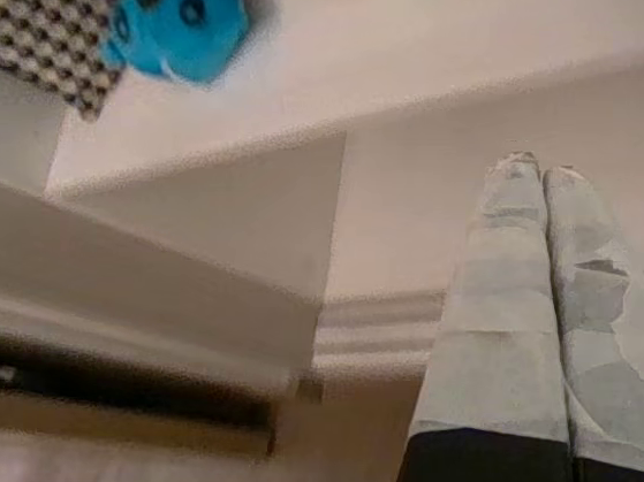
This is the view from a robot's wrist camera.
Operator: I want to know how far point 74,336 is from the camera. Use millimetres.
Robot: Maybe 965 mm.
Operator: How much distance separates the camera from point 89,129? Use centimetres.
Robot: Roughly 82.6 cm from the viewpoint.
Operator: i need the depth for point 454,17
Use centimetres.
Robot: Looks like 54.2 cm.
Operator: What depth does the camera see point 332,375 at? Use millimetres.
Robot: That's 1158 mm.
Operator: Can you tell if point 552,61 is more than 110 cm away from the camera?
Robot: No.
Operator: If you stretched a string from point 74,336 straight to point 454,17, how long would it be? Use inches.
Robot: Around 25.0 in.
